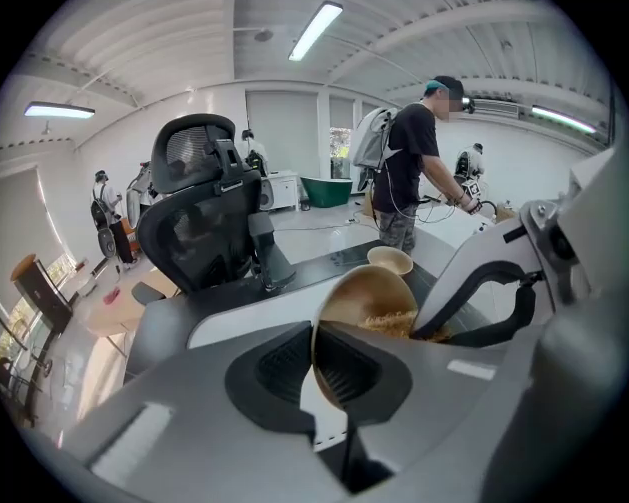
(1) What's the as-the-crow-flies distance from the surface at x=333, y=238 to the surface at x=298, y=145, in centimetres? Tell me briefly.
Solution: Between the surface at x=333, y=238 and the surface at x=298, y=145, the distance is 233.3 cm.
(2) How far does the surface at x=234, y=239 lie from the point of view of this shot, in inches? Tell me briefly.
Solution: From where the picture was taken, the surface at x=234, y=239 is about 22.4 in away.
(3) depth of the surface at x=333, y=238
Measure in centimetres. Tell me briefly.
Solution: The surface at x=333, y=238 is at a depth of 216.3 cm.
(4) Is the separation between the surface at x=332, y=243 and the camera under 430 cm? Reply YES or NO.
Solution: YES
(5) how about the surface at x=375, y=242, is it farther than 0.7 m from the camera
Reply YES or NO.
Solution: NO
